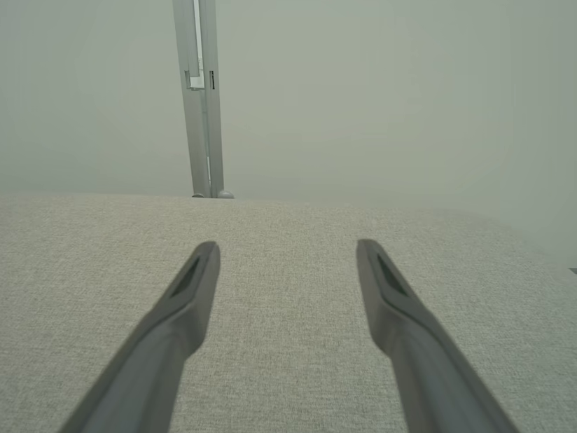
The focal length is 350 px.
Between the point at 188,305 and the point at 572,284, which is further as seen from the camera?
the point at 572,284

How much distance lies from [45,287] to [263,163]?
492 mm

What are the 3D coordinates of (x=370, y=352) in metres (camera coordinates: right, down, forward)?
(0.059, 0.099, 0.252)

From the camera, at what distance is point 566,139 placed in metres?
0.729

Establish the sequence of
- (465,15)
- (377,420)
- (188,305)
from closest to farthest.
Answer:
1. (188,305)
2. (377,420)
3. (465,15)

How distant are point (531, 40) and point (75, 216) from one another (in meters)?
0.795

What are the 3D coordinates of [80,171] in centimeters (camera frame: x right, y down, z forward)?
(-43.7, -9.5, 70.5)

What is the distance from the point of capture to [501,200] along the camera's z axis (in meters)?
0.791

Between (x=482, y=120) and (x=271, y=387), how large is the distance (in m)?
0.690

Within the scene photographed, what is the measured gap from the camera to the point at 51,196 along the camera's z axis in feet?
1.432

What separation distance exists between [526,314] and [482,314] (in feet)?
0.141

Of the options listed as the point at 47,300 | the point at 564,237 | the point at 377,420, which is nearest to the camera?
the point at 377,420

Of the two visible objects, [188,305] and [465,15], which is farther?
[465,15]

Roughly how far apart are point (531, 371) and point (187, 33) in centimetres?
65.6

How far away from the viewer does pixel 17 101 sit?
2.083 ft

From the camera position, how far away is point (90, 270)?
306 mm

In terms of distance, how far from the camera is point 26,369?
21.5 cm

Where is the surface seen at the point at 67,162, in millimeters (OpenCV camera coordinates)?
(-460, -112, 695)

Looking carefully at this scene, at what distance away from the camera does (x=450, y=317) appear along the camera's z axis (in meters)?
0.291

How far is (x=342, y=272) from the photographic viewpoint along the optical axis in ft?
1.086

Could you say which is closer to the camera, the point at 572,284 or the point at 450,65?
the point at 572,284

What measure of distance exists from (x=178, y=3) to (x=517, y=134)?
0.696 meters

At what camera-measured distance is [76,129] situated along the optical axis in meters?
0.666
